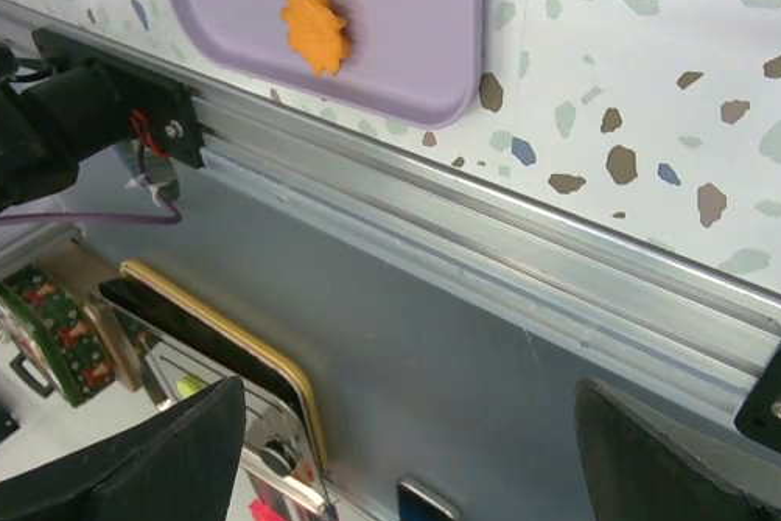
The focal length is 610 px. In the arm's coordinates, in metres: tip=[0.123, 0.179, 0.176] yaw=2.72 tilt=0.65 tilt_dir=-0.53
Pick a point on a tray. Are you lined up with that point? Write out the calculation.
Tray: at (413, 11)
Going straight down, the gripper lands at: (668, 114)
Error right in the picture ≈ -0.124 m
Error up in the picture ≈ 0.013 m
Picture right, in the arm's axes = (cos(yaw), sin(yaw)) = (cos(2.72), sin(2.72)) = (-0.912, 0.409)
Picture up, in the arm's axes = (-sin(yaw), cos(yaw)) = (-0.409, -0.912)
Move = error right × picture right + error up × picture up = -0.124 × (-0.912, 0.409) + 0.013 × (-0.409, -0.912) = (0.108, -0.063) m
Goal = tip + move = (0.123, 0.179) + (0.108, -0.063) = (0.231, 0.116) m
Length of the move = √(0.108² + (-0.063)²) = 0.125 m
Lined up (within 0.02 m)? 0.125 ≥ 0.02, so no
